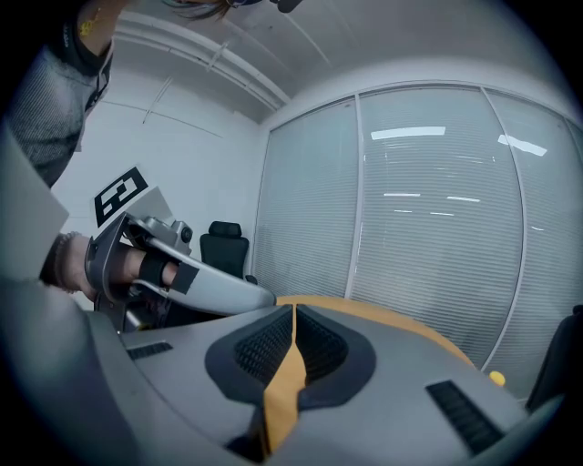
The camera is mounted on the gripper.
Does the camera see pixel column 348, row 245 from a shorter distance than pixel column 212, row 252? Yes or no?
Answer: Yes.
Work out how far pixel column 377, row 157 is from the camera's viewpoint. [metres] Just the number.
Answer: 0.76
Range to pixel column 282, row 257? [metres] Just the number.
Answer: 1.25
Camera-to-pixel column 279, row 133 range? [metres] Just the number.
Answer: 1.37
